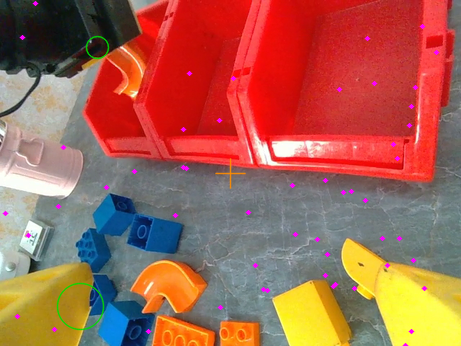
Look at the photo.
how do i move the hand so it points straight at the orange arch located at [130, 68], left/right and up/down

Left 4.4 in, then up 1.5 in.

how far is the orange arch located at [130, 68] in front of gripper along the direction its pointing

10.0 in.

